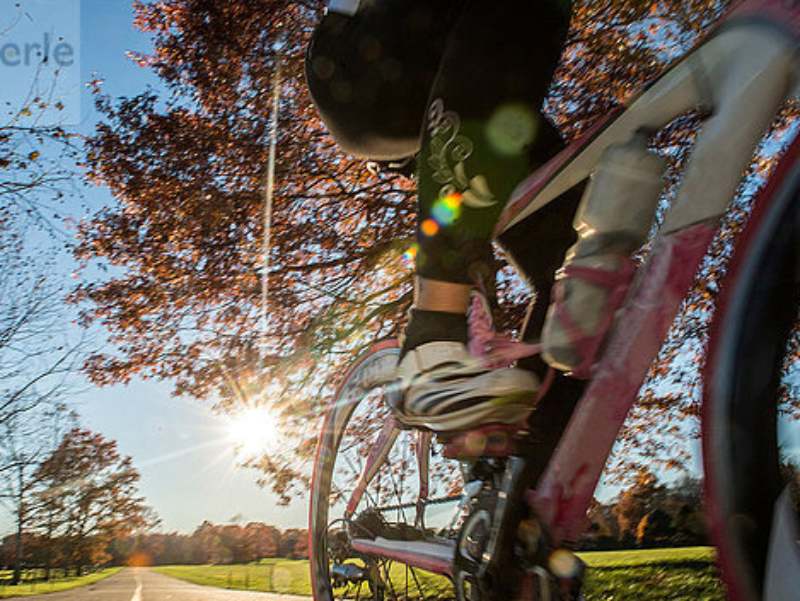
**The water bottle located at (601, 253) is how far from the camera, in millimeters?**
620 mm.

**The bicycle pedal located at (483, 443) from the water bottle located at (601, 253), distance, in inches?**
9.2 in.

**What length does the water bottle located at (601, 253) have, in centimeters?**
21.9 cm.

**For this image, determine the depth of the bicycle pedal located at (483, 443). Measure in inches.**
29.2 in.

